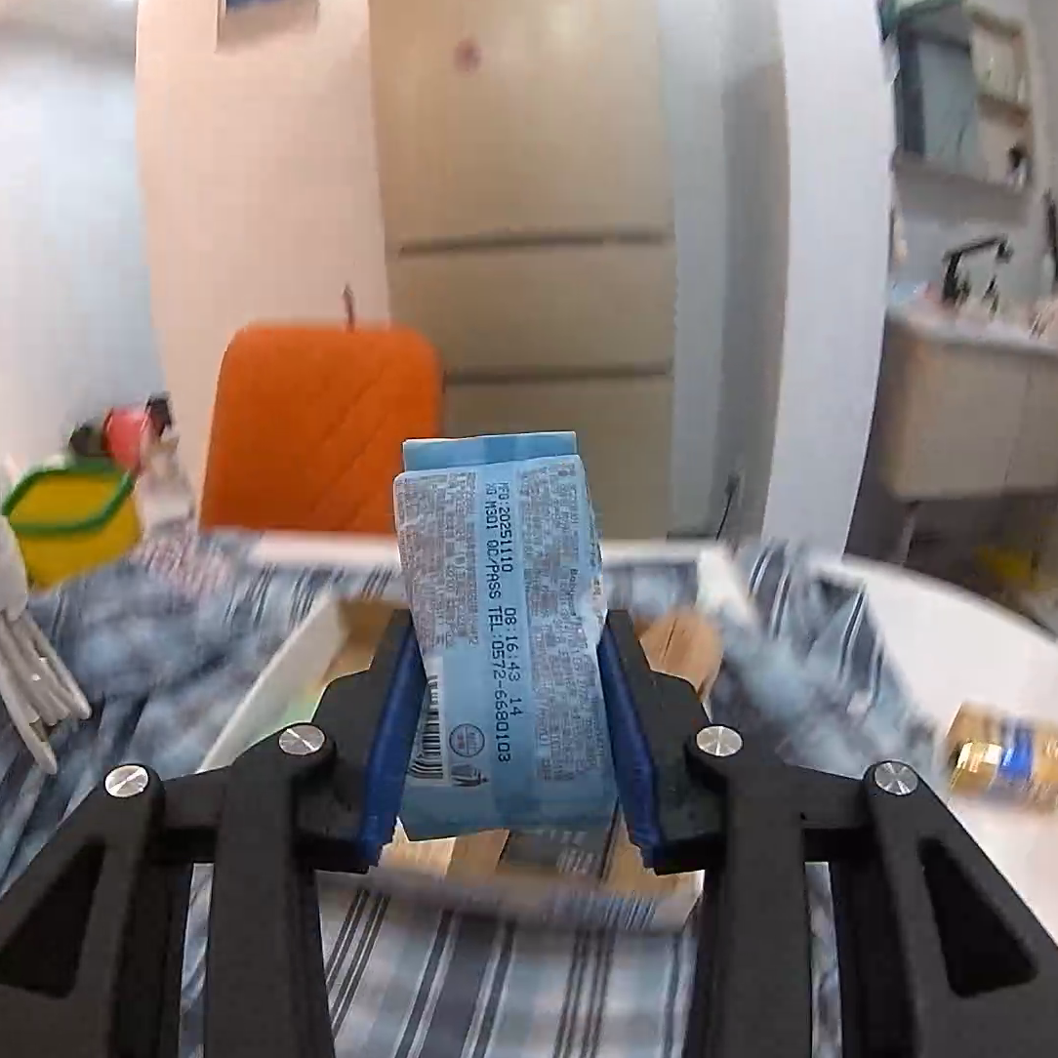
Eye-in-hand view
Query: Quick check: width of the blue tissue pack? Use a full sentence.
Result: The width of the blue tissue pack is 3.5 cm.
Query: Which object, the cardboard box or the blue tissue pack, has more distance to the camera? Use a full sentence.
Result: As for the cardboard box and the blue tissue pack, the farther away is the cardboard box.
